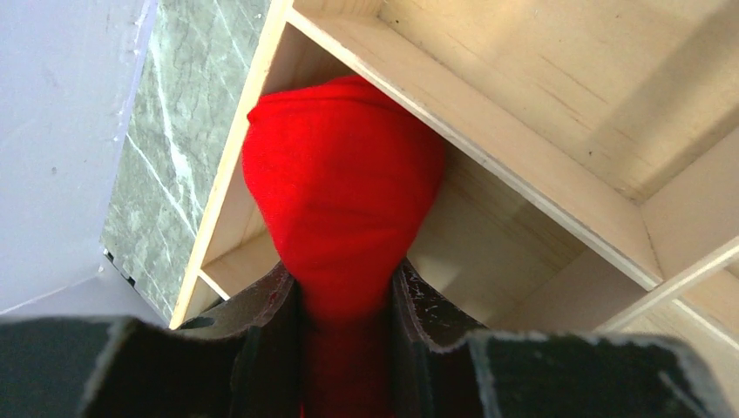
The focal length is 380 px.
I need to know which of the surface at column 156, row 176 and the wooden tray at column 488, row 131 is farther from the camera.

surface at column 156, row 176

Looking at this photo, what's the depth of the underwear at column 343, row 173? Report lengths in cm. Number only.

10.1

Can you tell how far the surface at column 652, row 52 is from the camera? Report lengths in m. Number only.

0.100

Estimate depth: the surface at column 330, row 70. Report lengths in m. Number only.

0.129

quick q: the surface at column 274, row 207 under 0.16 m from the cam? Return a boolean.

true

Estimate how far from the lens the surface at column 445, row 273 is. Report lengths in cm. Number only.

15.4

